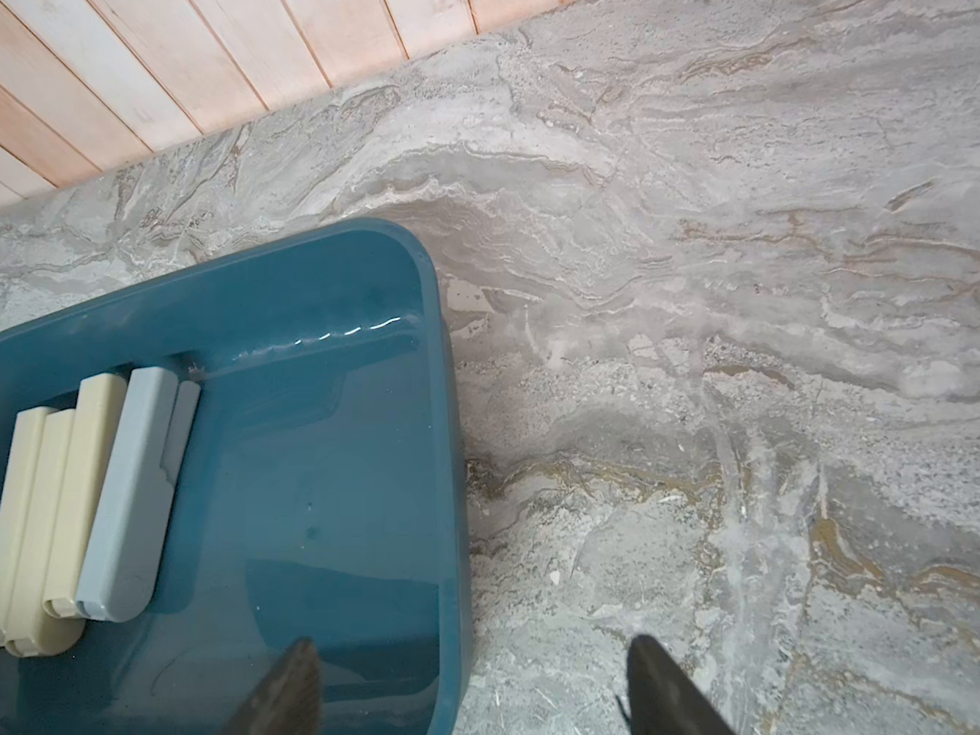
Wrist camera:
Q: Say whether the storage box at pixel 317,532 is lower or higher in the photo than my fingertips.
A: higher
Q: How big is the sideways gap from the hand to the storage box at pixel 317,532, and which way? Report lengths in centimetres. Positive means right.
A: -9.5
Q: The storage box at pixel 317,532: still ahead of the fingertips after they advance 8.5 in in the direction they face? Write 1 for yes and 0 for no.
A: 0
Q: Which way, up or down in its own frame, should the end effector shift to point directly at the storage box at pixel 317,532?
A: down
